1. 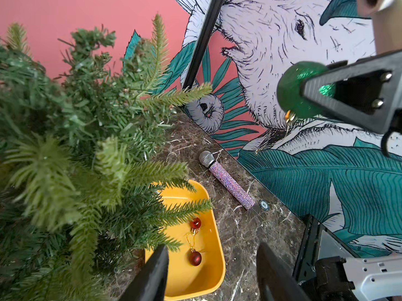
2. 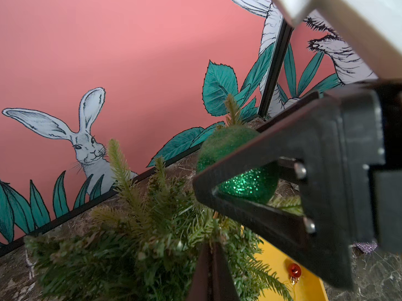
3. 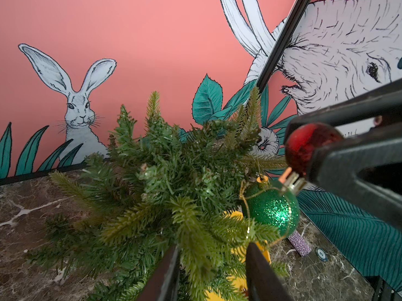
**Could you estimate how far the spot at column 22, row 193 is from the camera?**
The depth is 453mm.

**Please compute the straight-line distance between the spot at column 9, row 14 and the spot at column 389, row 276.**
It comes to 1135mm.

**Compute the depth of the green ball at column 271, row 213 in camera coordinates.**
Looks like 168mm.

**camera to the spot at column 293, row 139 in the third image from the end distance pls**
I'd estimate 657mm.

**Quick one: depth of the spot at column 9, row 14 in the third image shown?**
The camera is 335mm from the spot at column 9, row 14 in the third image shown.

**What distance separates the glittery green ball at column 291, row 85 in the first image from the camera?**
I'd estimate 180mm.

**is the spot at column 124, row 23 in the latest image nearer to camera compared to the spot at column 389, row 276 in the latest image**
Yep.

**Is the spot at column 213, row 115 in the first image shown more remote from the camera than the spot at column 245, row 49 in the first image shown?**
Yep.

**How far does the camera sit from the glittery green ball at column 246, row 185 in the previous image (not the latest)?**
Approximately 102mm.

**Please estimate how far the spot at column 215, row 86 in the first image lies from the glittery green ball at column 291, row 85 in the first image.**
About 648mm.

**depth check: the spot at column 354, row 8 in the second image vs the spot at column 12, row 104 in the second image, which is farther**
The farther one is the spot at column 12, row 104 in the second image.

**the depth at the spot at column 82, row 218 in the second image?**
Close to 520mm.

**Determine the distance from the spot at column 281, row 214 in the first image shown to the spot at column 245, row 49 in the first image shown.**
About 579mm apart.

